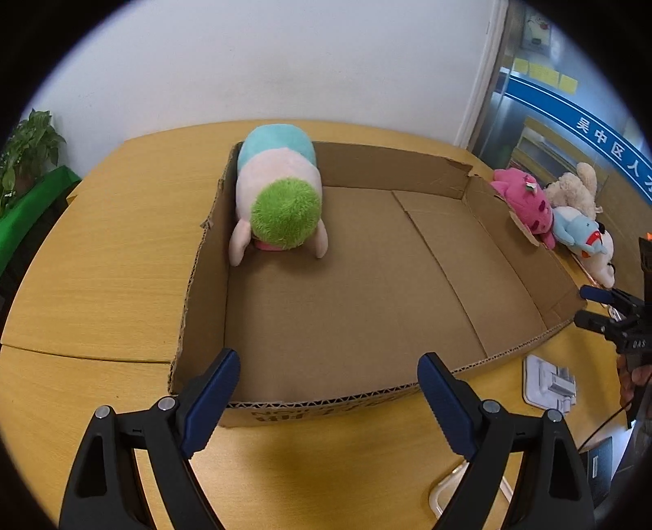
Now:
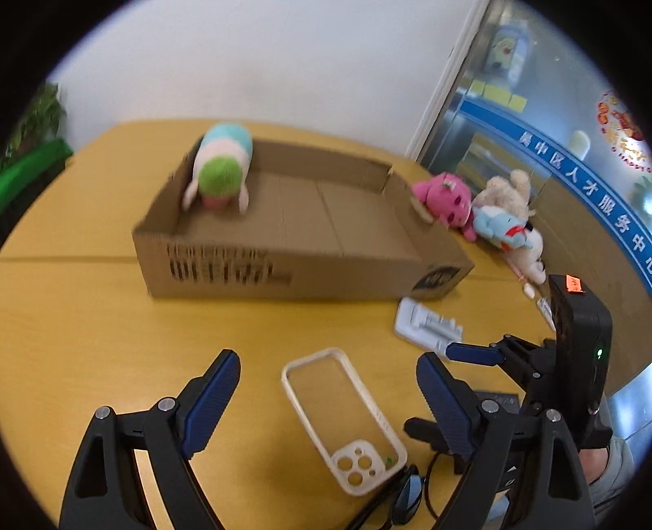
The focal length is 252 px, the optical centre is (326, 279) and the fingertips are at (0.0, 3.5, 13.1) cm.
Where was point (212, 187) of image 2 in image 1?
[278, 231]
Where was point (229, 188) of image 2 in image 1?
[305, 229]
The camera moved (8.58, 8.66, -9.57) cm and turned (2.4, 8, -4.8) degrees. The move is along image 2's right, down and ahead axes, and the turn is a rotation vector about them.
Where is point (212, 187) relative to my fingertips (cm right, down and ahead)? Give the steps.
Same point in image 1: (278, 231)
Lens distortion: too large to triangulate
Depth ≈ 28.7 cm
Right of the camera ≈ -14.8 cm
Down from the camera ≈ -12.0 cm
From the fingertips = (right, down, depth) - fingertips = (-14.8, -12.0, 28.7) - (0.0, 3.5, 13.1) = (-14.8, -15.5, 15.6) cm
Between the fingers? no
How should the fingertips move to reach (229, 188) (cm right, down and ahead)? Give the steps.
Same point in image 1: (305, 229)
Lens distortion: too large to triangulate
Depth ≈ 30.3 cm
Right of the camera ≈ -13.0 cm
Down from the camera ≈ -12.2 cm
From the fingertips = (right, down, depth) - fingertips = (-13.0, -12.2, 30.3) - (0.0, 3.5, 13.1) = (-13.0, -15.7, 17.2) cm
Between the fingers? no
